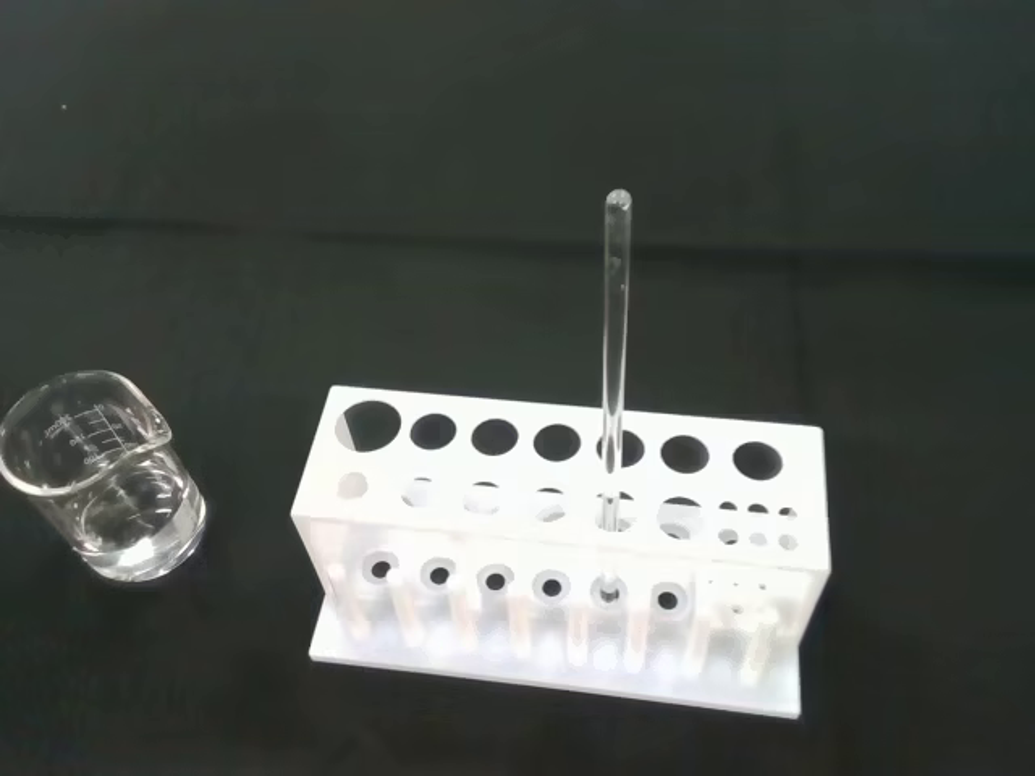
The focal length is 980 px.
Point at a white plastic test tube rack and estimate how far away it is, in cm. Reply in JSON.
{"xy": [558, 548], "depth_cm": 42.3}
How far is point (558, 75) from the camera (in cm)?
75.2
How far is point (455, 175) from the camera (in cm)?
68.9
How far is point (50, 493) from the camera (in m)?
0.439
